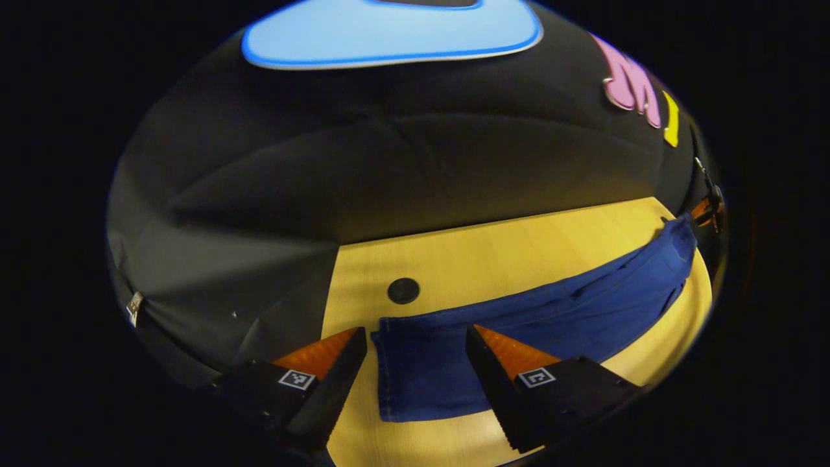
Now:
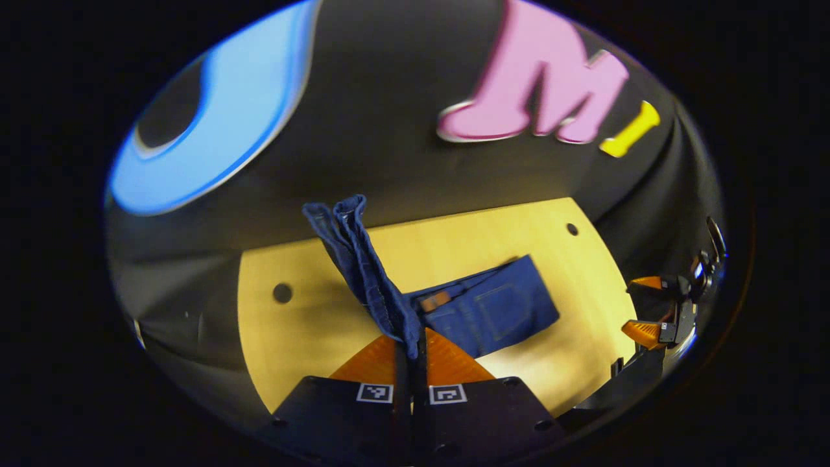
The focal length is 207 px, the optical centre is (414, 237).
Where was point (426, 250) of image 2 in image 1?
[571, 238]
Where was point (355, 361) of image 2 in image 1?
on the gripper
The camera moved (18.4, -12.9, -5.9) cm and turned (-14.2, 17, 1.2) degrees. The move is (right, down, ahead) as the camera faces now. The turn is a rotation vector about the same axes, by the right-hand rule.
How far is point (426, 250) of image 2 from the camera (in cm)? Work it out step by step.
In image 1: (571, 238)
Lens distortion: too large to triangulate
Estimated depth ≈ 46.8 cm
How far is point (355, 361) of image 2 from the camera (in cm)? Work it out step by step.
In image 1: it moves with the camera, so can't triangulate
Estimated depth ≈ 9.0 cm
